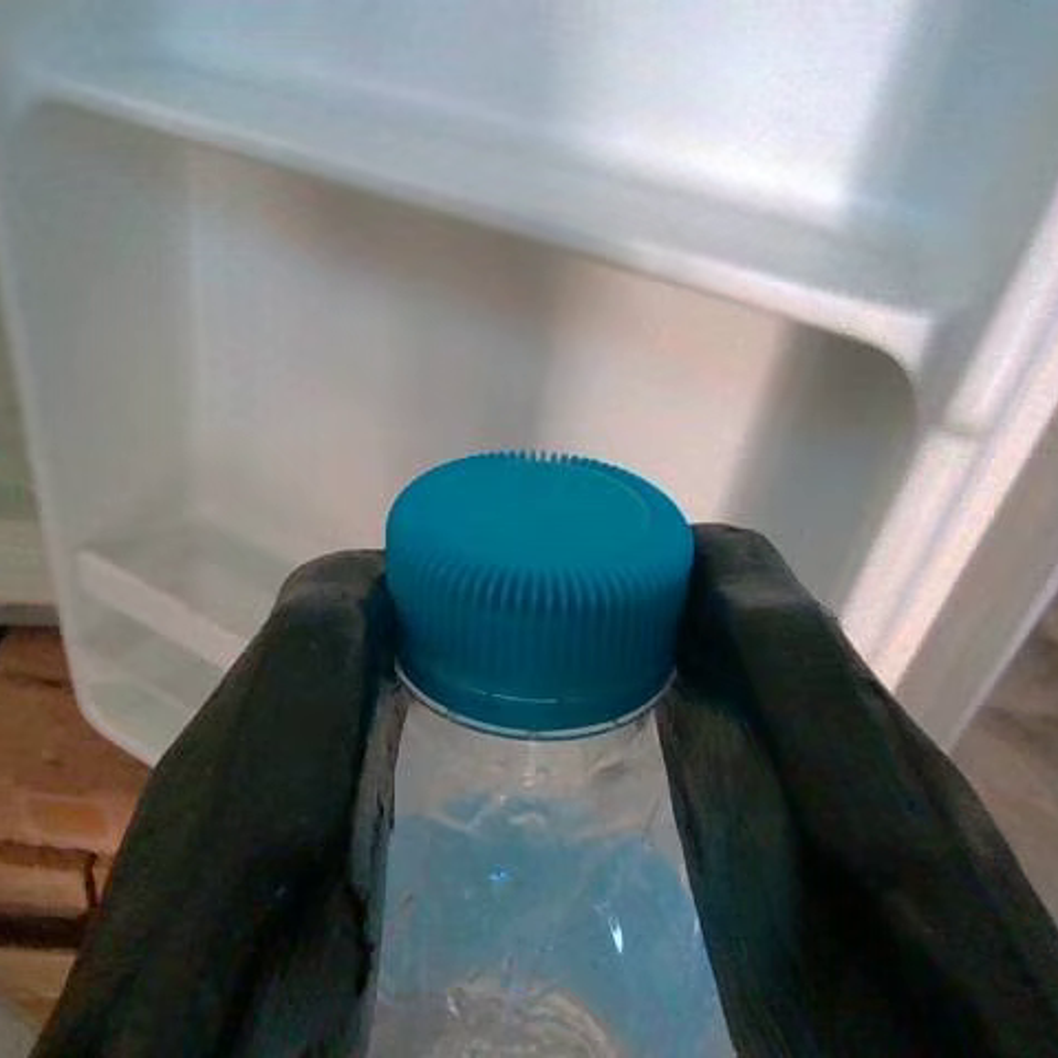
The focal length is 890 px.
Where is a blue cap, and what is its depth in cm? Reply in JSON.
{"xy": [536, 567], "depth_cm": 7.7}
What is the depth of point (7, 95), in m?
0.307
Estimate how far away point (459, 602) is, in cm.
7.8
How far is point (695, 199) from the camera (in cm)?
25.0
